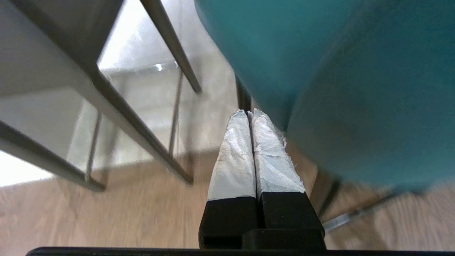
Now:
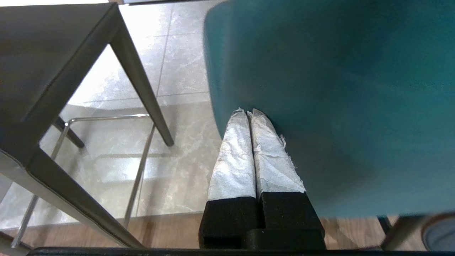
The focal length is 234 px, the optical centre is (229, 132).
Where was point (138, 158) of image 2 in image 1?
[171, 107]
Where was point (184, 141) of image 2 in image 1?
[211, 87]
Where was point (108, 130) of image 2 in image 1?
[140, 86]
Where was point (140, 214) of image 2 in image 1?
[181, 151]
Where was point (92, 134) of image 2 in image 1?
[127, 91]
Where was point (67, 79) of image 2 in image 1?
[107, 13]
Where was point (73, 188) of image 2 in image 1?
[127, 108]
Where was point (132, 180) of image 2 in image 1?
[169, 125]
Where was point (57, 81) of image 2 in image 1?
[100, 14]
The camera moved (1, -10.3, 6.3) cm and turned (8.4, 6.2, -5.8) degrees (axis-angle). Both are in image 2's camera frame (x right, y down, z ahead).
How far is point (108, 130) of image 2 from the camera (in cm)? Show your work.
Match in image 1: (140, 86)
Lens distortion: small
With the camera's turn undone = (140, 86) rotated by (-8.4, -6.2, 5.8) degrees = (116, 109)
Shift in y = 109 - 130 = -21 px
Pixels from centre = 109 - 132 = -23 px
Depth = (focal length × move down - pixels from centre × move ahead) / shift = (234 × (-10.3) - (-23) × 6.3) / (-21) = (-2410.2 - (-144.9)) / (-21) = -2265.3 / (-21) = 107.9 cm
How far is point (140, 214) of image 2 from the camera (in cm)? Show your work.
Match in image 1: (181, 151)
Lens distortion: small
With the camera's turn undone = (181, 151) rotated by (-8.4, -6.2, 5.8) degrees = (149, 181)
Shift in y = 181 - 214 = -33 px
Pixels from centre = 181 - 132 = 49 px
Depth = (focal length × move down - pixels from centre × move ahead) / shift = (234 × (-10.3) - 49 × 6.3) / (-33) = (-2410.2 - 308.7) / (-33) = -2718.9 / (-33) = 82.4 cm
